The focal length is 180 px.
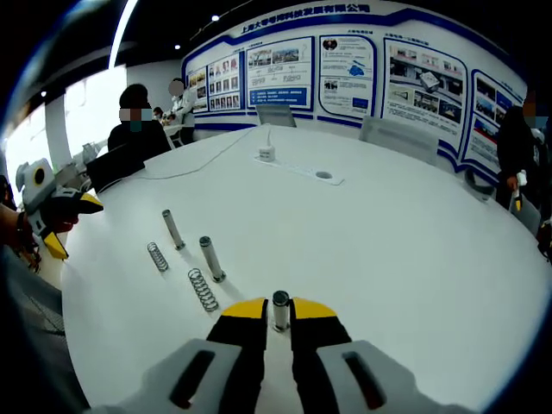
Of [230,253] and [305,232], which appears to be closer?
[230,253]

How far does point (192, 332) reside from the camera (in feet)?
0.432

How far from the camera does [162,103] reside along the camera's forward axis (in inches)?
127.55

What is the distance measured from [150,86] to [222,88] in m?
2.219

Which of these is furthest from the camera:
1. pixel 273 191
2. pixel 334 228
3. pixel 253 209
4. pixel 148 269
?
pixel 273 191

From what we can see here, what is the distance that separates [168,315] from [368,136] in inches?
39.86

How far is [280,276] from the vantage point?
0.193 meters

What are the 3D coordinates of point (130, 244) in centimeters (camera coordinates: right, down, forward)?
(-24.2, 5.0, 22.0)

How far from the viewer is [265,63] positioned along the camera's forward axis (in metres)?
1.959

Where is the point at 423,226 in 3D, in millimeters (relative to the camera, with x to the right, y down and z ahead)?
(268, 24, 259)

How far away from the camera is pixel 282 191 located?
35.3 cm

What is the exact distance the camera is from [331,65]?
1.511m

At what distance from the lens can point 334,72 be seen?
1.549 m

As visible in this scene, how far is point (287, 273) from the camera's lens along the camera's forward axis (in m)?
0.196

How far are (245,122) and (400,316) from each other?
125.67 inches

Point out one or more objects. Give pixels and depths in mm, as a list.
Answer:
- table (216, 190): 358 mm

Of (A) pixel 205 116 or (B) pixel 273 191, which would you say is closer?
(B) pixel 273 191

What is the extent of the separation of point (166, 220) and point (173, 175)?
1.020 ft
